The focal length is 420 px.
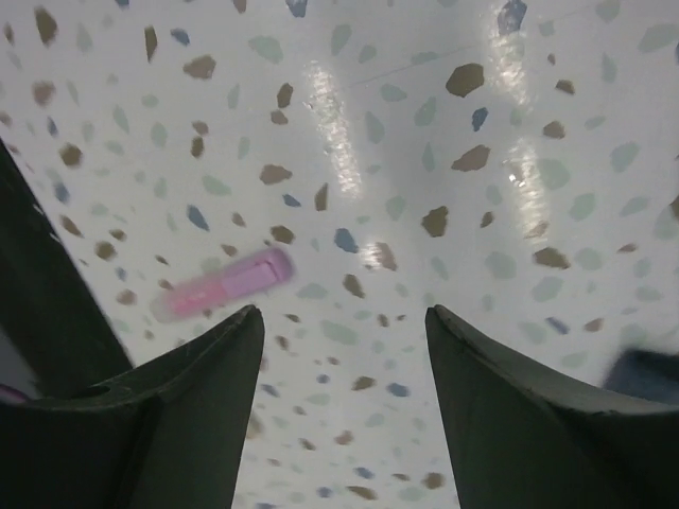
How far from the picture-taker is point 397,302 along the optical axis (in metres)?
0.274

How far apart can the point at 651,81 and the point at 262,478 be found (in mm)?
413

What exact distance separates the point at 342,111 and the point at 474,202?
0.089 m

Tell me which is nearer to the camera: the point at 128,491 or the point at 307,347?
the point at 128,491

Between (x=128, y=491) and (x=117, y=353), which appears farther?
(x=117, y=353)

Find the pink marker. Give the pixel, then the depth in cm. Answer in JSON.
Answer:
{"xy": [224, 284], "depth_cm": 27.9}

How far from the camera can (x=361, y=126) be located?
0.231m

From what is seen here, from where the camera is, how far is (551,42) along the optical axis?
0.639 ft

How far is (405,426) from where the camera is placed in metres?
0.319

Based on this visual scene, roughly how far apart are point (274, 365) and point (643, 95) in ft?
0.930

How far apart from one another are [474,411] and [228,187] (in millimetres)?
217

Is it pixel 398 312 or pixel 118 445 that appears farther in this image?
pixel 398 312

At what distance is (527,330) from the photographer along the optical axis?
26.1cm

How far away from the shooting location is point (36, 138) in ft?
0.925

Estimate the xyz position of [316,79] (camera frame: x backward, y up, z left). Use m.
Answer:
(-0.225, 0.099, 0.017)

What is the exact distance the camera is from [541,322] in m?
0.257

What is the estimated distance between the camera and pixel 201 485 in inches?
3.43

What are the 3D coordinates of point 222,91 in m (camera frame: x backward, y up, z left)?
(-0.240, 0.098, 0.073)
